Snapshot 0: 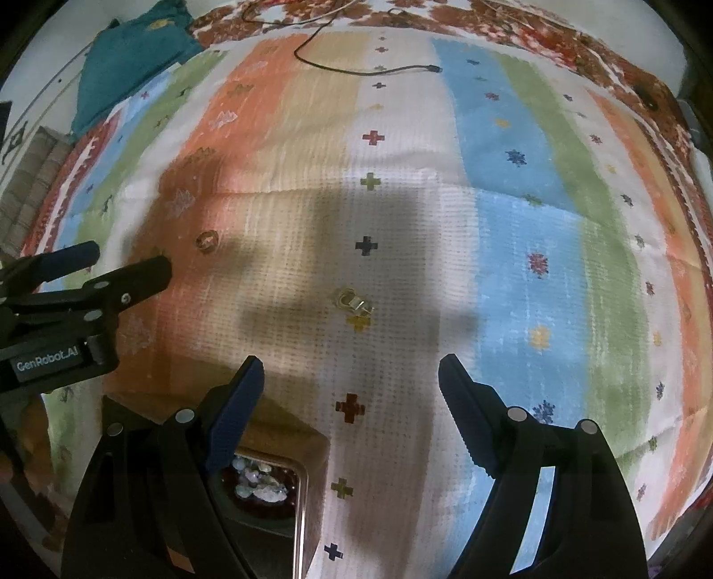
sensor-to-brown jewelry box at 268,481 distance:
140 millimetres
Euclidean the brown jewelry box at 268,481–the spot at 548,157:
379 millimetres
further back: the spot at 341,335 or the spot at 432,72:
The spot at 432,72
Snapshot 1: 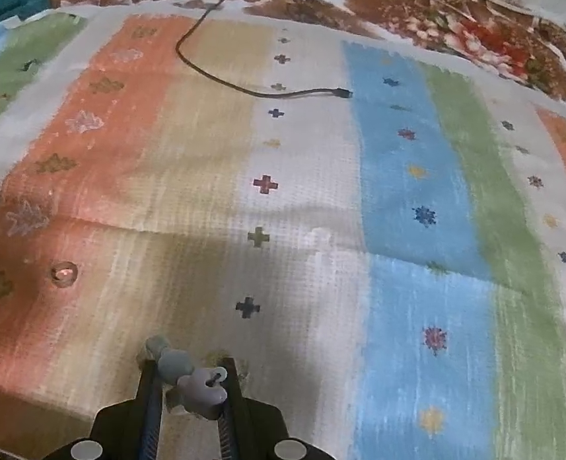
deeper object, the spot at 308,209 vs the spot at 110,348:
The spot at 308,209
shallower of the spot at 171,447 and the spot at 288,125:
The spot at 171,447
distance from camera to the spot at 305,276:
285 millimetres
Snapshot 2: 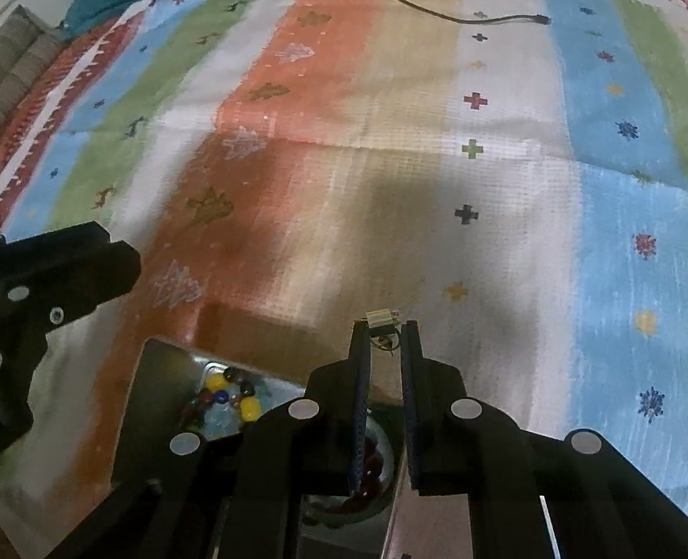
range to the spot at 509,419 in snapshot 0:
69 millimetres
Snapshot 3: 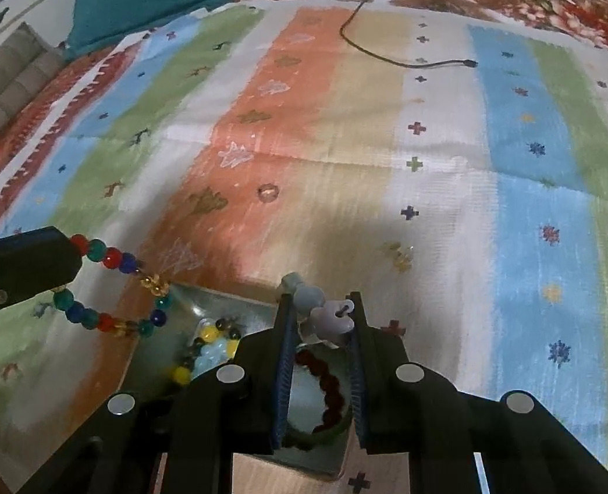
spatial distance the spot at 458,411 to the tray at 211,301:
189 millimetres
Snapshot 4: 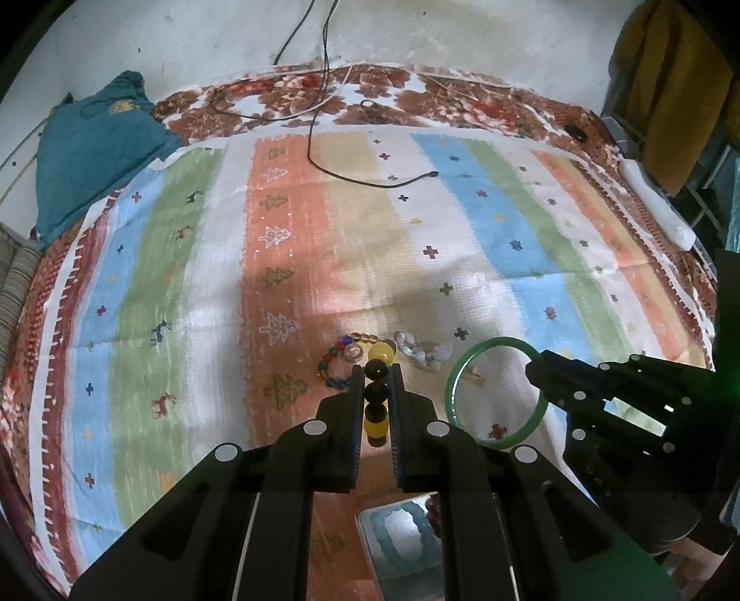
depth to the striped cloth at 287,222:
354 millimetres
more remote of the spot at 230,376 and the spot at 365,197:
The spot at 365,197
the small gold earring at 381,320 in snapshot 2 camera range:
128 millimetres
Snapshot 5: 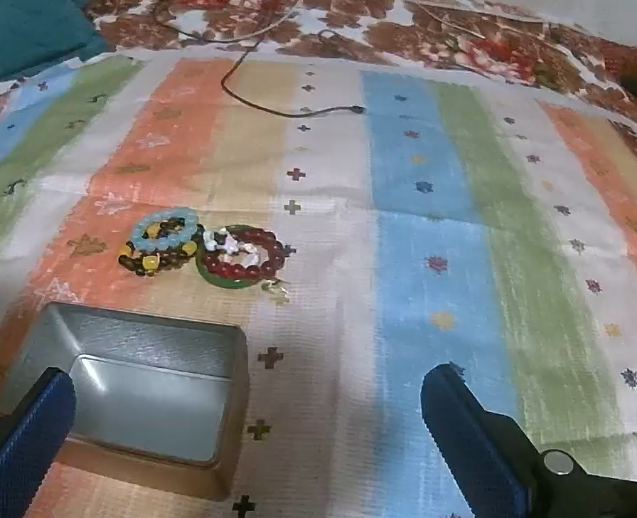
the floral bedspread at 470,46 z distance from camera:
798 millimetres
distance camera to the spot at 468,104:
644 millimetres
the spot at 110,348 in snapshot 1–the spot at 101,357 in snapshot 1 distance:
9 millimetres
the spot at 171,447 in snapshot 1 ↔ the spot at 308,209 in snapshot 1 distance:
203 millimetres
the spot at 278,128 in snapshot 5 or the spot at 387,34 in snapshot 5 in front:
The spot at 278,128 in snapshot 5
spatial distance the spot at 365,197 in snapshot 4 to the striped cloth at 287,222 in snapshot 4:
118 millimetres
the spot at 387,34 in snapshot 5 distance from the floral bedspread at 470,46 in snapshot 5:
178 millimetres
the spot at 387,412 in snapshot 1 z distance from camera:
233 millimetres
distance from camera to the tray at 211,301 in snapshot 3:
229 millimetres
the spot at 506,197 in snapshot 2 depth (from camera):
245 millimetres
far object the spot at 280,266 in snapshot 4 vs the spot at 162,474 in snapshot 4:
The spot at 280,266 in snapshot 4
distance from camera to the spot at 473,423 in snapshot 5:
88 millimetres
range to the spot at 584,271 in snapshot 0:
175 millimetres
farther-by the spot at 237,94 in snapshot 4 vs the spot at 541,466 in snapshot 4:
496 millimetres
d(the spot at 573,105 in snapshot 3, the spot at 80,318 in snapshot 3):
560 millimetres
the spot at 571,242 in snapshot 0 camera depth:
182 millimetres
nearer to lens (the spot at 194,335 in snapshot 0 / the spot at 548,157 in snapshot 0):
The spot at 194,335 in snapshot 0
